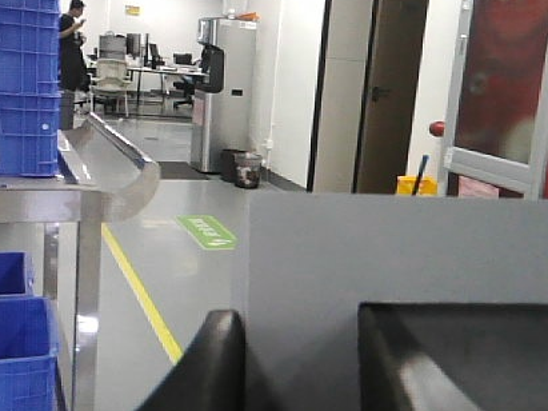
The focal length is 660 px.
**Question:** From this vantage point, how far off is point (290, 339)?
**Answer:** 11.7 centimeters

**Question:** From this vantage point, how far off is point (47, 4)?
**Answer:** 122.6 centimeters

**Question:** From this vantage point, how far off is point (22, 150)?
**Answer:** 125.9 centimeters

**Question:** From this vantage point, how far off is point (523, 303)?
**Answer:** 12.7 centimeters

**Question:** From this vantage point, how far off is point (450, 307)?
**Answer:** 12.7 centimeters

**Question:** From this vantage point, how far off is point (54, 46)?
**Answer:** 116.9 centimeters

